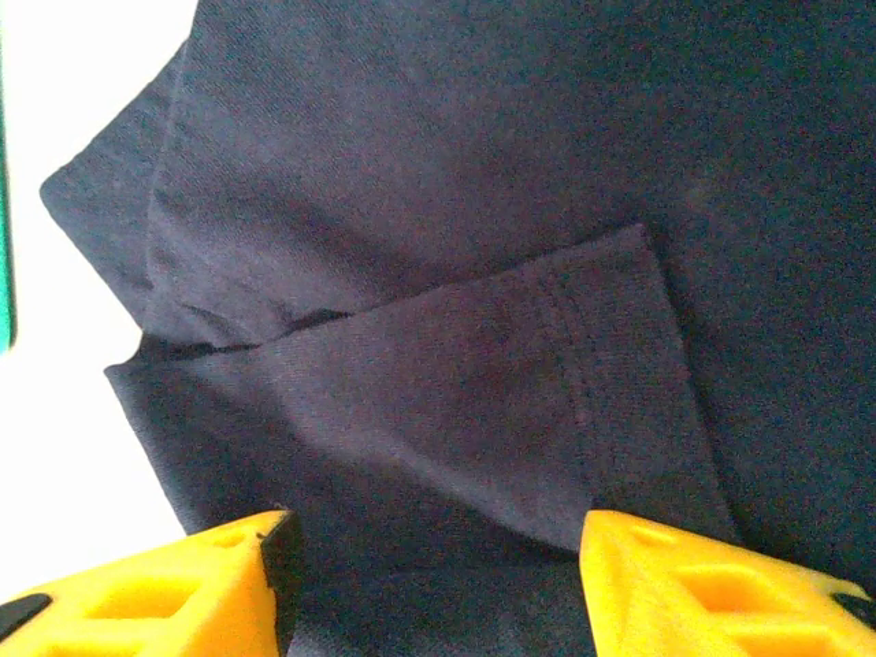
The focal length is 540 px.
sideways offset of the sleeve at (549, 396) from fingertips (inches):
0.8 to the right
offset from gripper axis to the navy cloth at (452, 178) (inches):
0.1 to the right / 2.2 up
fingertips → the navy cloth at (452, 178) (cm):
6.5
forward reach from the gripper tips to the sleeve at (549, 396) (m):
0.015
